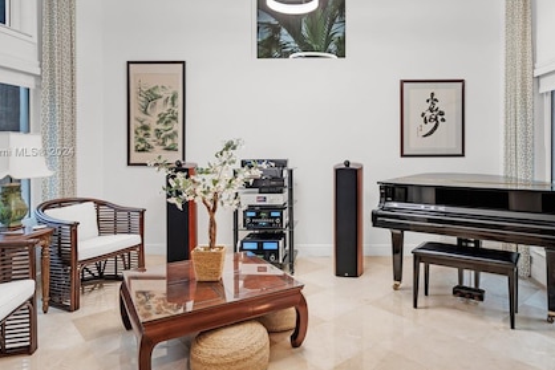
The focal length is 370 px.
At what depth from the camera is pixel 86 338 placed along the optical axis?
2.91m

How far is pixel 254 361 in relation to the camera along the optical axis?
218 centimetres

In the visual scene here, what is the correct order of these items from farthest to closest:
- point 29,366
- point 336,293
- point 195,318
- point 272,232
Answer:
point 272,232 → point 336,293 → point 29,366 → point 195,318

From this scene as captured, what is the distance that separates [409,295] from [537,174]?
6.10ft

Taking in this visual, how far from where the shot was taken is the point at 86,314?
10.9 ft

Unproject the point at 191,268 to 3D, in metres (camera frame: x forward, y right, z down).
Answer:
(2.88, -0.59, 0.60)

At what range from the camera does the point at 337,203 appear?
12.5ft

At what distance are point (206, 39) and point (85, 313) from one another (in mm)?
3116

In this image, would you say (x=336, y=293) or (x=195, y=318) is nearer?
(x=195, y=318)

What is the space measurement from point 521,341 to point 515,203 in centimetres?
98

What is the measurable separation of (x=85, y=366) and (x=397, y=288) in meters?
2.44

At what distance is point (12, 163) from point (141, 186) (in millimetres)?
1830

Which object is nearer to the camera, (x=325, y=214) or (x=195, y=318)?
(x=195, y=318)

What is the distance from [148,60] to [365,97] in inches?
106

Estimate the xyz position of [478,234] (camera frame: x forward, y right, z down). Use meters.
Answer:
(2.77, 1.60, 0.39)

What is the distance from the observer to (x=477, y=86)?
405 centimetres

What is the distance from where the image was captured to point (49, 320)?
128 inches

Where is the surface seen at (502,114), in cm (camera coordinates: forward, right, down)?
(394, 264, -82)

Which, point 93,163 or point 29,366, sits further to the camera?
point 93,163

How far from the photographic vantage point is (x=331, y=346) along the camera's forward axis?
255cm

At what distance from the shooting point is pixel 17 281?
2.71 meters

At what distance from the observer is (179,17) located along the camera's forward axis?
455 cm

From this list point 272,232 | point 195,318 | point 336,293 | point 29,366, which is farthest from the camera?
point 272,232
